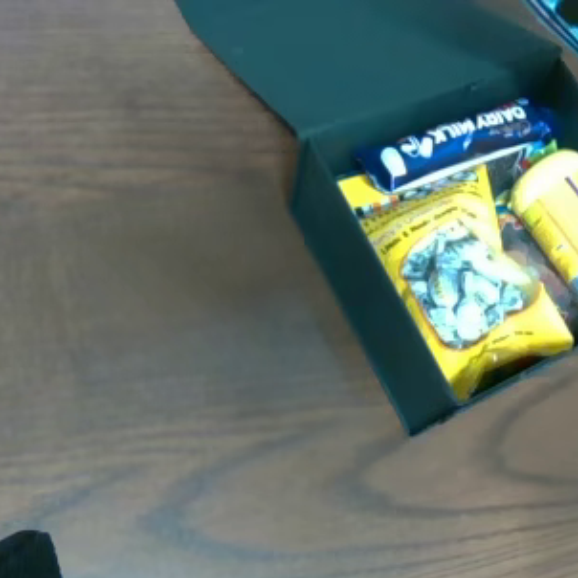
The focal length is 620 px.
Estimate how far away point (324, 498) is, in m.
0.379
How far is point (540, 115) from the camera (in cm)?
43.3
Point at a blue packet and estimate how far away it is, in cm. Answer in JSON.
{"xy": [460, 144], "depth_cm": 41.4}
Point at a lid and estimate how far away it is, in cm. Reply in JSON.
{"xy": [337, 58], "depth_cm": 47.3}
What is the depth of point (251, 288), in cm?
40.9
